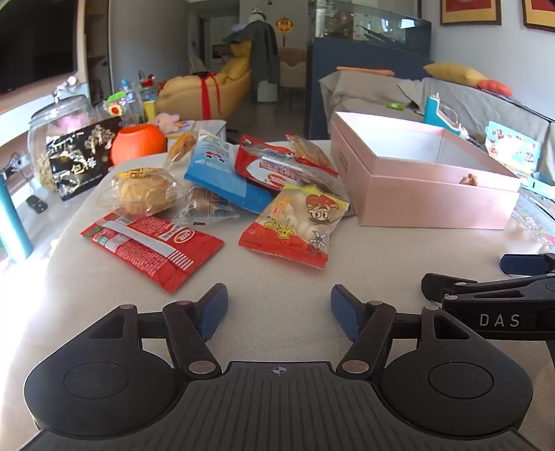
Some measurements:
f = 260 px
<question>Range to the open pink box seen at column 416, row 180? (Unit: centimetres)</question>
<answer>It's 19.8 cm away.</answer>
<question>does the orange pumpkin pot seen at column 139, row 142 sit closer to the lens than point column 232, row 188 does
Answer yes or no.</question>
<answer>No</answer>
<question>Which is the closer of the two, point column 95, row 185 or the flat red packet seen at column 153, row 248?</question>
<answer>The flat red packet seen at column 153, row 248 sits closer.</answer>
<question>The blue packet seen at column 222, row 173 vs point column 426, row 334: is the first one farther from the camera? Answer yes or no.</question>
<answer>Yes</answer>
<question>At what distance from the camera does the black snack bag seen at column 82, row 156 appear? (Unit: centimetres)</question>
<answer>It's 52.0 cm away.</answer>
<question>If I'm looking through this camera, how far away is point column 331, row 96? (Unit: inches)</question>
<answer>Its depth is about 62.2 in.</answer>
